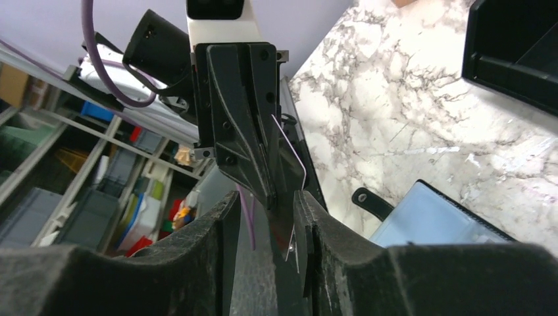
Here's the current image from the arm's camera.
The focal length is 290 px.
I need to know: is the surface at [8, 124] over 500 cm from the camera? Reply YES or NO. NO
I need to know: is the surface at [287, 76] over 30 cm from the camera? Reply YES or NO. YES
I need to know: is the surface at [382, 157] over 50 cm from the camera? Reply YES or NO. NO
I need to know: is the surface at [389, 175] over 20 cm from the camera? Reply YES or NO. YES
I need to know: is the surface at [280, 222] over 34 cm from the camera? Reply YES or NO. NO
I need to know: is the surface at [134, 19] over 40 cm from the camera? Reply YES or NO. YES
